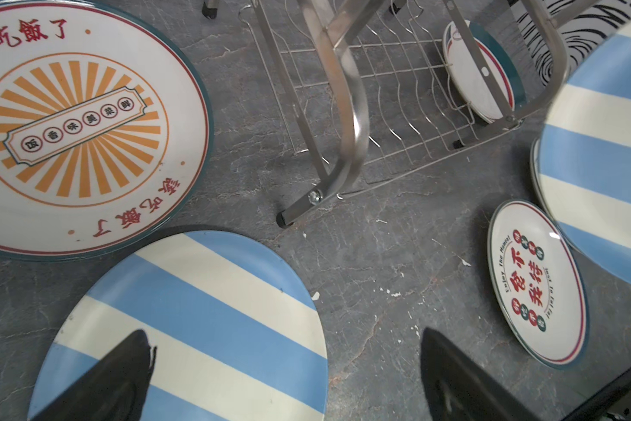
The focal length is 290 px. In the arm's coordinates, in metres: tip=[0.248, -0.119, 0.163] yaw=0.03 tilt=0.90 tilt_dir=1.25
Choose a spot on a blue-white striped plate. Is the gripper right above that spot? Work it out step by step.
Blue-white striped plate: pixel (219, 303)
Spot straight below the gripper: (204, 316)
Gap right in the picture ≈ 0.010 m
Gap up in the picture ≈ 0.009 m
Picture right, in the arm's axes = (cos(yaw), sin(yaw)) = (cos(0.03), sin(0.03)) = (1.000, 0.030)
Picture up, in the arm's axes = (-sin(yaw), cos(yaw)) = (-0.030, 1.000)
Move = gap right · picture right + gap up · picture up = 0.010 · (1.000, 0.030) + 0.009 · (-0.030, 1.000) = (0.010, 0.009) m
Goal = tip + move = (0.248, -0.119) + (0.010, 0.009) = (0.258, -0.110) m
Distance to move = √(0.010² + 0.009²) = 0.013 m
Lined up (within 0.02 m)? 0.013 < 0.02, so yes
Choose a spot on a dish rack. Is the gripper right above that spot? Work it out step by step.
Dish rack: pixel (372, 72)
Spot straight below the gripper: (204, 316)
Gap right in the picture ≈ 0.203 m
Gap up in the picture ≈ 0.284 m
Picture right, in the arm's axes = (cos(yaw), sin(yaw)) = (cos(0.03), sin(0.03)) = (1.000, 0.030)
Picture up, in the arm's axes = (-sin(yaw), cos(yaw)) = (-0.030, 1.000)
Move = gap right · picture right + gap up · picture up = 0.203 · (1.000, 0.030) + 0.284 · (-0.030, 1.000) = (0.194, 0.290) m
Goal = tip + move = (0.248, -0.119) + (0.194, 0.290) = (0.442, 0.171) m
Distance to move = √(0.194² + 0.290²) = 0.349 m
Lined up (within 0.02 m)? 0.349 ≥ 0.02, so no
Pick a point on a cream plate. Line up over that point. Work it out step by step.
Cream plate: pixel (43, 108)
Spot straight below the gripper: (204, 316)
Gap right in the picture ≈ -0.135 m
Gap up in the picture ≈ 0.141 m
Picture right, in the arm's axes = (cos(yaw), sin(yaw)) = (cos(0.03), sin(0.03)) = (1.000, 0.030)
Picture up, in the arm's axes = (-sin(yaw), cos(yaw)) = (-0.030, 1.000)
Move = gap right · picture right + gap up · picture up = -0.135 · (1.000, 0.030) + 0.141 · (-0.030, 1.000) = (-0.139, 0.137) m
Goal = tip + move = (0.248, -0.119) + (-0.139, 0.137) = (0.109, 0.018) m
Distance to move = √((-0.139)² + 0.137²) = 0.195 m
Lined up before moving (within 0.02 m)? 0.195 ≥ 0.02, so no
